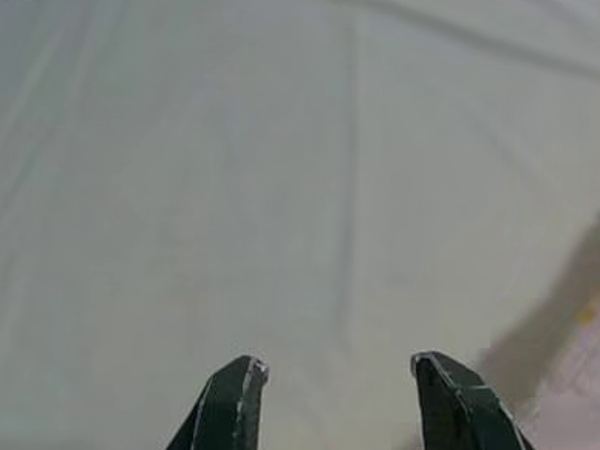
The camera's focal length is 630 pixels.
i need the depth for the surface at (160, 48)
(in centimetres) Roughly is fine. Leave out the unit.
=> 59
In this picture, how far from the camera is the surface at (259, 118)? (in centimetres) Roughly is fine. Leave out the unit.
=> 52
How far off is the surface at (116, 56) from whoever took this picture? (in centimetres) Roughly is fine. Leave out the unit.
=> 59
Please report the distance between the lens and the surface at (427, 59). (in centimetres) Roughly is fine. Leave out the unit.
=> 56
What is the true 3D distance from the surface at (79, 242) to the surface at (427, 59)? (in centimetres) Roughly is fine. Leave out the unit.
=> 33
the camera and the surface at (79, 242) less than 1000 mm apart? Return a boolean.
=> true
